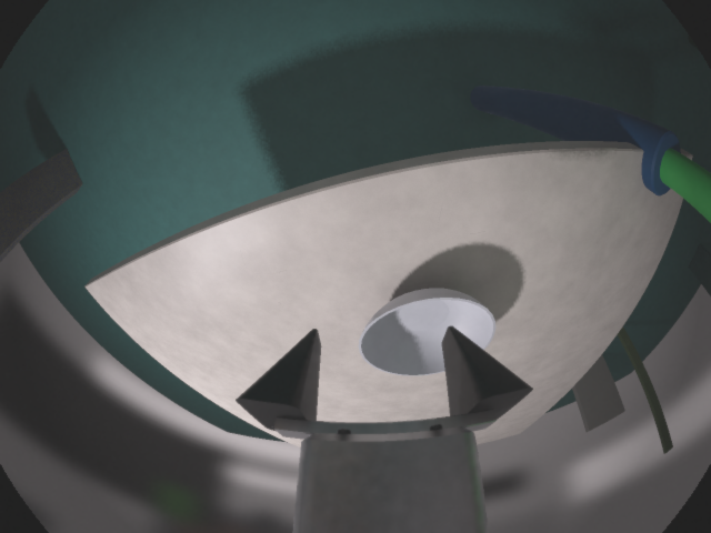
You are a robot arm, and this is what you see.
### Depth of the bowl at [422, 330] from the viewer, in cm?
32.2 cm.

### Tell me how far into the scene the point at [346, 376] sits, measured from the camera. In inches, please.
16.9 in.

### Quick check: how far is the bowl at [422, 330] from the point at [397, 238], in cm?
14.9 cm.

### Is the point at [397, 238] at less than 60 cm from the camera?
Yes.

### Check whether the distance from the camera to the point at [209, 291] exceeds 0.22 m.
Yes.

